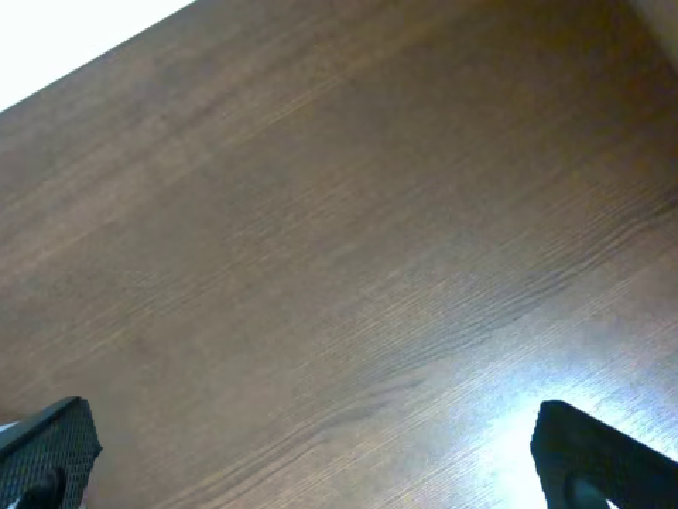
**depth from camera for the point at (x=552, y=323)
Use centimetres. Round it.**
around 43 centimetres

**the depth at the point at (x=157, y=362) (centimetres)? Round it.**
around 40 centimetres

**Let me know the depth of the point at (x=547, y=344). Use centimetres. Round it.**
around 43 centimetres

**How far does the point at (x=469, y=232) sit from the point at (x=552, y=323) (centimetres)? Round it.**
around 11 centimetres

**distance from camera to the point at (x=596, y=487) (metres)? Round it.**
around 0.08 metres

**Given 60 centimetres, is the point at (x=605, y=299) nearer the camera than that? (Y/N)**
Y

